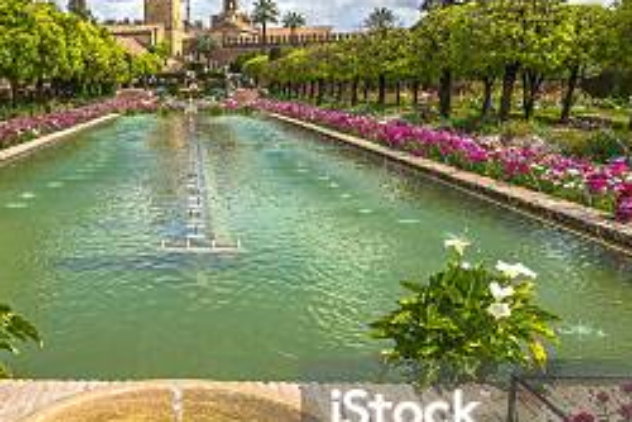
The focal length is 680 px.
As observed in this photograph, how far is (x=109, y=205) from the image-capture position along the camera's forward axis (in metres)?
15.3

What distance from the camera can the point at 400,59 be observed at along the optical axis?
137 feet

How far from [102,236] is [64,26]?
133 feet

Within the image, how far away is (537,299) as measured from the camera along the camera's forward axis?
32.5 feet

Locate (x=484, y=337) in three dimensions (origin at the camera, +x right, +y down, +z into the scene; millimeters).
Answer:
(1363, 1112, 6241)

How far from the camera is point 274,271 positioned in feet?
34.4

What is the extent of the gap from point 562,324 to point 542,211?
6230mm

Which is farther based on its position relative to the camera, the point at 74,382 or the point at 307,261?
the point at 307,261

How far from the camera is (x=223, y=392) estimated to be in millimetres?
4309

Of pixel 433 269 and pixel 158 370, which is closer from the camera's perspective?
pixel 158 370

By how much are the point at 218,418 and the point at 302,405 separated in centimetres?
54

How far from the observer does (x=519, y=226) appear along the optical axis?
570 inches

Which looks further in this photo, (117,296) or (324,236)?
(324,236)

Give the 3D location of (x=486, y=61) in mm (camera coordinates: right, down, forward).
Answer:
(6425, -5923, 30243)

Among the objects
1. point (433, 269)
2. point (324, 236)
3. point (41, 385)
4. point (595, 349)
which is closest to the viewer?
point (41, 385)

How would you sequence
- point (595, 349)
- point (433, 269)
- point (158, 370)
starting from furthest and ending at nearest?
point (433, 269), point (595, 349), point (158, 370)

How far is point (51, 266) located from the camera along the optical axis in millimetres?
10104

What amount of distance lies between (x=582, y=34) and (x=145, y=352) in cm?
2846

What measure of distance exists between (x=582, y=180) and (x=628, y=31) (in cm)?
1108

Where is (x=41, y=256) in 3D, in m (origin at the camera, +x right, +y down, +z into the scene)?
(-4.62, 0.75, 10.63)

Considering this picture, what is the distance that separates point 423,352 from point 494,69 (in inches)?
1088

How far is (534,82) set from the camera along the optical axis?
1556 inches

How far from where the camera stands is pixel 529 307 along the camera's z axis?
6.51 metres
